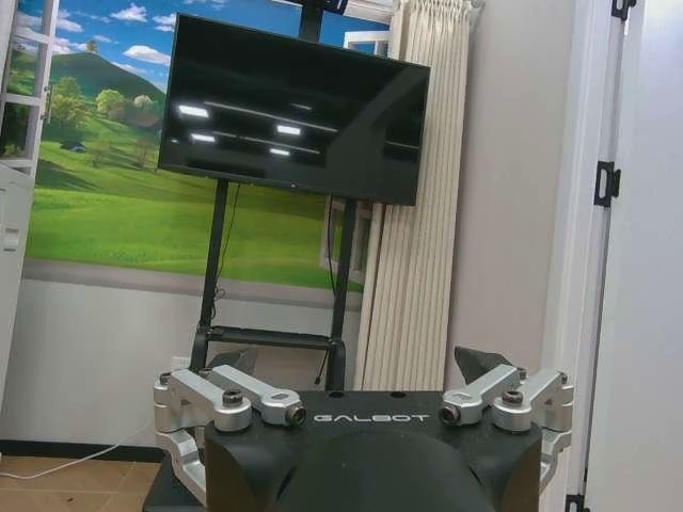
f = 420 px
[request] Depth of the point at x=330, y=208 from the viewer? Answer in a sentence.
[reply] The camera is 5.9 feet from the point at x=330, y=208.
[request] Depth of the point at x=267, y=171 from the viewer? Answer in a sentence.
[reply] The camera is 5.0 feet from the point at x=267, y=171.
[request] Depth of the point at x=518, y=192 from the viewer? Answer in a sentence.
[reply] The camera is 4.6 feet from the point at x=518, y=192.
[request] Depth of the point at x=553, y=276 from the viewer? Answer in a sentence.
[reply] The camera is 3.9 feet from the point at x=553, y=276.
